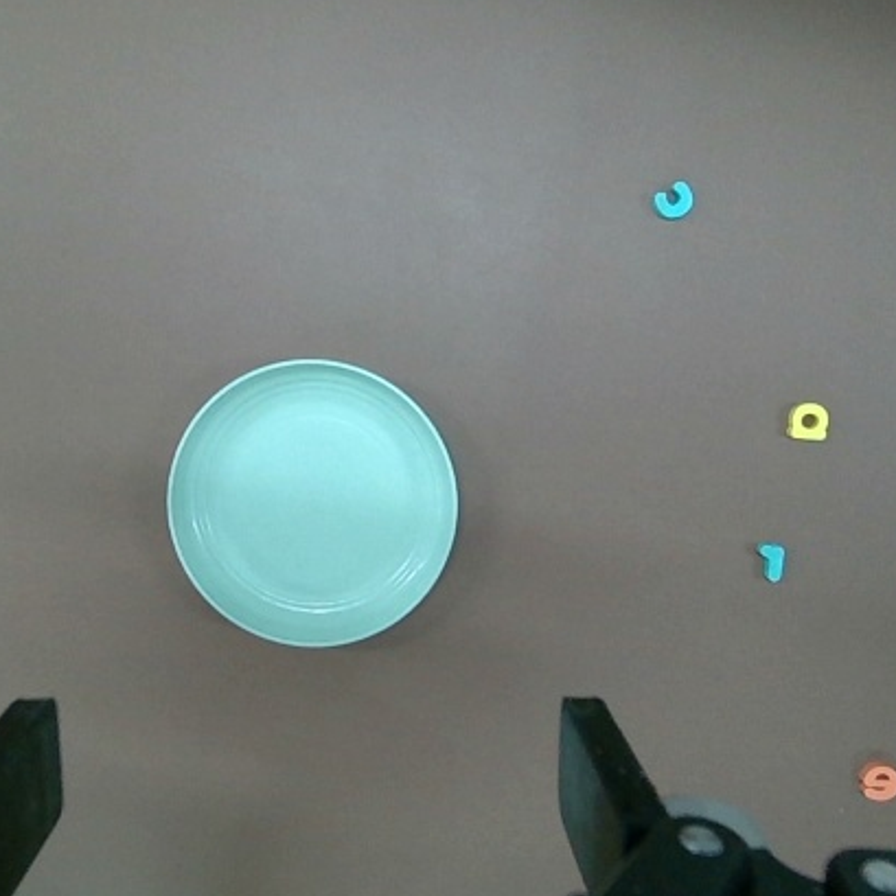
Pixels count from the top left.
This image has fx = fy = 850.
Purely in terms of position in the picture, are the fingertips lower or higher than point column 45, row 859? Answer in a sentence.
In the picture, the fingertips appear higher than point column 45, row 859.
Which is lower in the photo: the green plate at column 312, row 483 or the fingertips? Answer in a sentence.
The fingertips are lower in the photo.
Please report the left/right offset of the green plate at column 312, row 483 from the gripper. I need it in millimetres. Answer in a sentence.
Measured left/right from the fingertips, the green plate at column 312, row 483 sits 28 millimetres left.
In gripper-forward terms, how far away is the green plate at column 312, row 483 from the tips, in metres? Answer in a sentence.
Along the gripper's pointing direction, the green plate at column 312, row 483 lies ahead of the fingertips by 0.430 metres.
